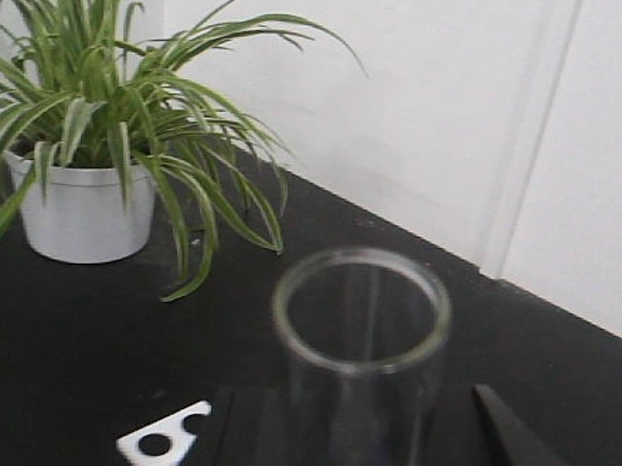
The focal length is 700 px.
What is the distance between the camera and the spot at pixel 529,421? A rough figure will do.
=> roughly 69 cm
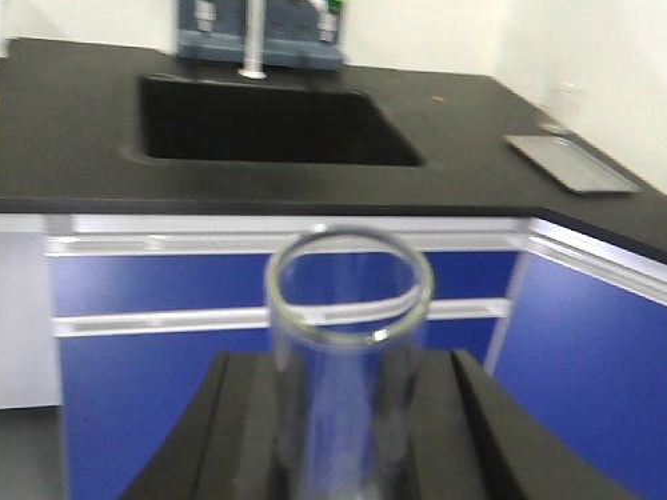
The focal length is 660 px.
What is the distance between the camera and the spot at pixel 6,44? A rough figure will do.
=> roughly 139 cm
